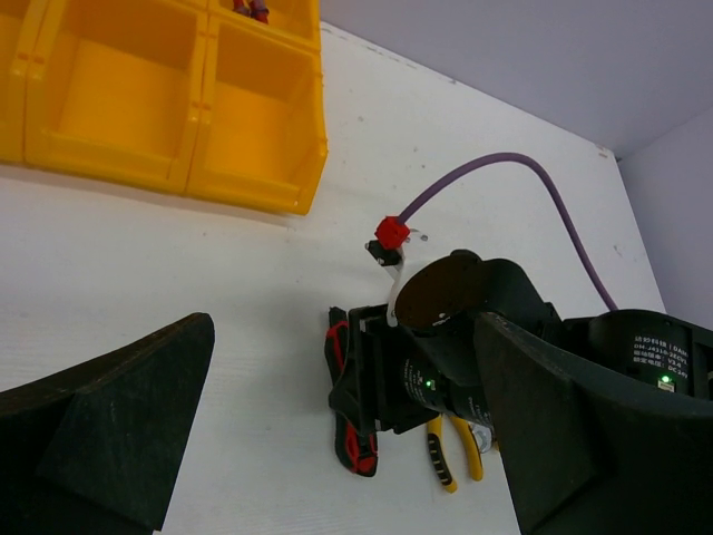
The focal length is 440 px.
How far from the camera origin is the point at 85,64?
409mm

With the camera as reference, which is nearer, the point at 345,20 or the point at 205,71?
the point at 205,71

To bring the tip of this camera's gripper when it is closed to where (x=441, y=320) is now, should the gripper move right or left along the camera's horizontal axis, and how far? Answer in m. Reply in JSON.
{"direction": "right", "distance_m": 0.046}

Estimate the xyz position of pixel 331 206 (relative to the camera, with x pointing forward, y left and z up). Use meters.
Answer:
(0.497, 0.032, 0.076)

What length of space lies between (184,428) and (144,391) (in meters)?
0.028

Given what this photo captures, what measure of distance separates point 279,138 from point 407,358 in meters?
0.306

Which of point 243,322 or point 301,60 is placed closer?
point 243,322

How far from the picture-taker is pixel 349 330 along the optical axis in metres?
0.330

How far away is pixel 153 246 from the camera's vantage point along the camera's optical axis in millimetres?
383

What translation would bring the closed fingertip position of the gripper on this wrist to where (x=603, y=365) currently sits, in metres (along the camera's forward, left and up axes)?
(0.068, -0.129, -0.030)

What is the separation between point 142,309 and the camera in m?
0.361

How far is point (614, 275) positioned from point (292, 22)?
0.641 meters

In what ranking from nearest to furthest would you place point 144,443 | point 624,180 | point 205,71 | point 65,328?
point 144,443 → point 65,328 → point 205,71 → point 624,180

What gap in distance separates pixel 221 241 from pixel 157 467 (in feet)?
1.075

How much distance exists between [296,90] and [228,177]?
6.16 inches

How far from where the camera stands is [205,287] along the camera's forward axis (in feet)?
1.292

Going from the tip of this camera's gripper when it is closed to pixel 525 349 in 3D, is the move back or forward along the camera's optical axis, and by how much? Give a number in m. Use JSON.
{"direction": "back", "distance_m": 0.045}

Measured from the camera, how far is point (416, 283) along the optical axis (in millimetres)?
242

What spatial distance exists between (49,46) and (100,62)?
10.7cm

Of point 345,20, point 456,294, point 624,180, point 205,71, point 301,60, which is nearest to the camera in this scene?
point 456,294

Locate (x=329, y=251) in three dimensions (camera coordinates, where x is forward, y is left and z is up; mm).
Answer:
(473, 33, 24)

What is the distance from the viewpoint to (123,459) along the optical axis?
0.308 ft

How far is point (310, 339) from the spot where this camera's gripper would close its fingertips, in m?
0.283

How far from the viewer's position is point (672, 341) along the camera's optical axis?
0.210 metres

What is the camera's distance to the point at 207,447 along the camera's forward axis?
34.8 cm

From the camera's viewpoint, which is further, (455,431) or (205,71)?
(455,431)

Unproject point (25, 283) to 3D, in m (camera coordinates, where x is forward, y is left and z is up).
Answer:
(0.327, 0.254, -0.008)
